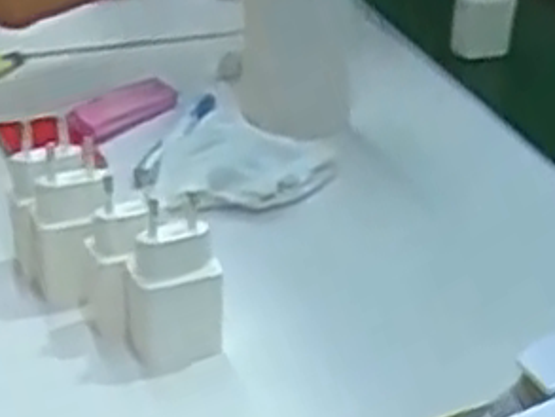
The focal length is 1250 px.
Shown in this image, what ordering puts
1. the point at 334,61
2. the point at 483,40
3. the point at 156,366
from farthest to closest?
the point at 483,40 → the point at 334,61 → the point at 156,366

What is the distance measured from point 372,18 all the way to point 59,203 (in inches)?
11.61

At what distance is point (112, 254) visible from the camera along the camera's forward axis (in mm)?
564

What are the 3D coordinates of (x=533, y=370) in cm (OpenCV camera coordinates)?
(9.4, 5.9, 45.3)

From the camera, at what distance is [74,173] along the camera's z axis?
592 mm

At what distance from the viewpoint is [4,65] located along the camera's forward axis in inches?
33.67

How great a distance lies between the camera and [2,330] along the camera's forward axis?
0.594 m

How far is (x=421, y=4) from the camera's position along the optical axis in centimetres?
148.3

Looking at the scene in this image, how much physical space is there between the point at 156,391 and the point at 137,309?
39 mm

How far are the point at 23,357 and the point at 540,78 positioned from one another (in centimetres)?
115.8

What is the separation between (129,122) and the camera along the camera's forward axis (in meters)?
0.775

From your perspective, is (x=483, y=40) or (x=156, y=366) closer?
(x=156, y=366)

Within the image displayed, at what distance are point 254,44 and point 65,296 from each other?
271 mm

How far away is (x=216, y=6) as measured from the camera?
3.251 feet

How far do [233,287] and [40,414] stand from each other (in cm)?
11.9

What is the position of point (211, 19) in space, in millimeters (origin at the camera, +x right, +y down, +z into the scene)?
(-51, -147, 1004)

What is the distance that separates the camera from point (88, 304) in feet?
1.985

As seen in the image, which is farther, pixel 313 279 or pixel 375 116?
pixel 375 116

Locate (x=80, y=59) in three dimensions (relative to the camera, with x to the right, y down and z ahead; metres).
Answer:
(-0.136, -0.102, 0.894)

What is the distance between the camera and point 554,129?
5.483 feet

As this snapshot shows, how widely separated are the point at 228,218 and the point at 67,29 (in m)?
0.254

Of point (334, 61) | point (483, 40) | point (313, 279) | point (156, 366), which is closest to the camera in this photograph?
point (156, 366)
